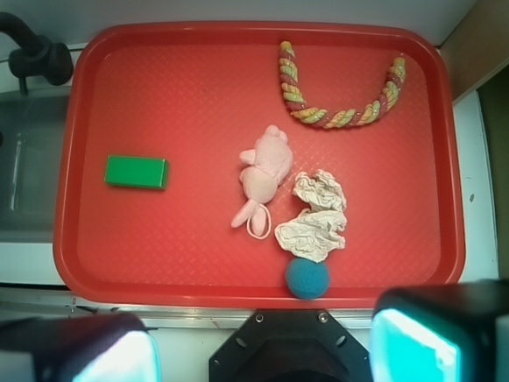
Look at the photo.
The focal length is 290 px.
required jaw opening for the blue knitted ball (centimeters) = 4.0
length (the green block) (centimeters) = 6.4
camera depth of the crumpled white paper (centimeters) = 26.3
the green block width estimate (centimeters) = 3.1
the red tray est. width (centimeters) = 40.2
